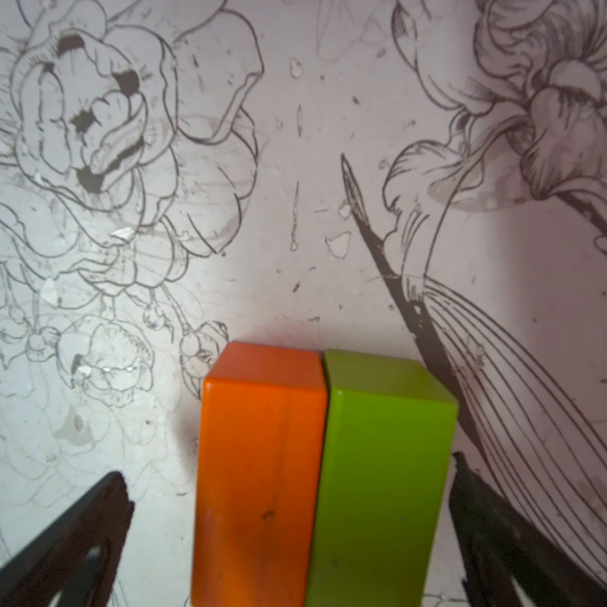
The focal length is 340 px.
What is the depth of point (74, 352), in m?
0.111
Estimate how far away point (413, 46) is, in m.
0.095
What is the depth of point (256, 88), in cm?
9.8
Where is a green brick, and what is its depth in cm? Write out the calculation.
Pixel: (392, 416)
Edge pixels: (320, 478), (443, 487)
Span in the image = sqrt((443 - 320)^2 + (487 - 478)^2) = 123 px
Physical span ≈ 3.0 cm
Depth = focal length * physical span / span in the image = 340 * 3.0 / 123 = 8.3 cm
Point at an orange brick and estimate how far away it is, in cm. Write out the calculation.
Pixel: (263, 395)
Edge pixels: (198, 473), (317, 480)
Span in the image = sqrt((317 - 198)^2 + (480 - 473)^2) = 119 px
Physical span ≈ 2.9 cm
Depth = focal length * physical span / span in the image = 340 * 2.9 / 119 = 8.3 cm
